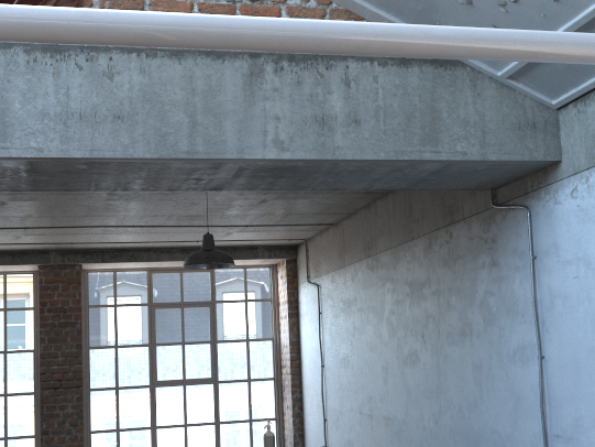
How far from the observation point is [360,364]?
1118 cm

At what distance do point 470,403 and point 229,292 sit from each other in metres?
7.44

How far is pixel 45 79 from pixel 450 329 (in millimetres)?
4218

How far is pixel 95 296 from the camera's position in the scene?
14557mm

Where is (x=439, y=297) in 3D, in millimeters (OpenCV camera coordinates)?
(1269, 664, 8648)

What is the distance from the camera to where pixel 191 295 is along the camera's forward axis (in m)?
14.9

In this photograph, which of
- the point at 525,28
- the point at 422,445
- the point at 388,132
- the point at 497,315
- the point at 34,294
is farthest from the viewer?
the point at 34,294

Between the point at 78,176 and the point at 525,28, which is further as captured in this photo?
the point at 78,176

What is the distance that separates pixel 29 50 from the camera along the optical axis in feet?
18.8

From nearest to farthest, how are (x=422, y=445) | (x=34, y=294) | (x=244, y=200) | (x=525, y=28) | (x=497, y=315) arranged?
(x=525, y=28)
(x=497, y=315)
(x=422, y=445)
(x=244, y=200)
(x=34, y=294)

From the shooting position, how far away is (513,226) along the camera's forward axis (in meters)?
7.12

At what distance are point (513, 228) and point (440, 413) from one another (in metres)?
2.29

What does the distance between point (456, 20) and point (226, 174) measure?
1.77m

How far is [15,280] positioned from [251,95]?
9324 millimetres

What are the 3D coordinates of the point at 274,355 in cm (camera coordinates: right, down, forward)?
(-35, 201, 1495)

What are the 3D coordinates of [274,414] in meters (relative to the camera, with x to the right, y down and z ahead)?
(-0.34, 2.89, 14.85)

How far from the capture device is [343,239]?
1182 cm

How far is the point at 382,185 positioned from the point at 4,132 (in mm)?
2649

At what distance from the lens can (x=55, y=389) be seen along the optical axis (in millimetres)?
13509

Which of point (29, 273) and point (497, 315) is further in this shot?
point (29, 273)

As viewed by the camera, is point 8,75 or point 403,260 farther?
point 403,260

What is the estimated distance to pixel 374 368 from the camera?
34.9ft

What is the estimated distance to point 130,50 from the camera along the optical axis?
5.86 m
